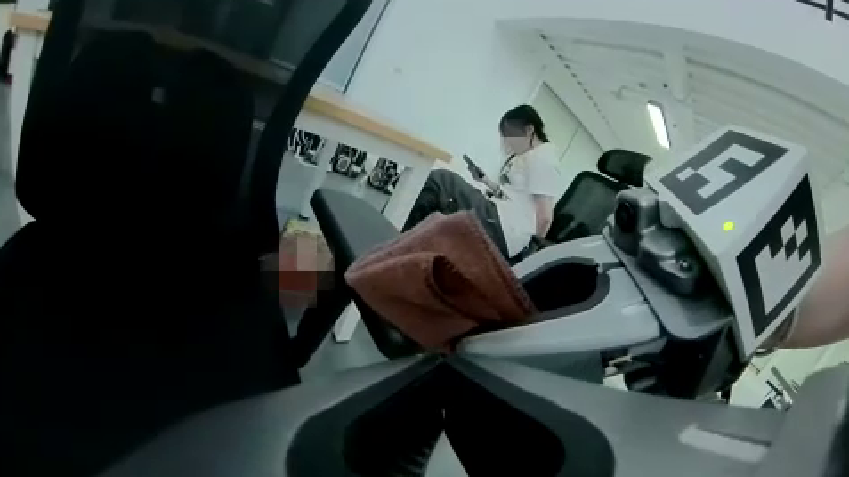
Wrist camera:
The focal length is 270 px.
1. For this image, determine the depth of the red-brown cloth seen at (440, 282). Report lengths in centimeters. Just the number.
13.6
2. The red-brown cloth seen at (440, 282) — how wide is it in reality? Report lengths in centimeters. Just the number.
7.2
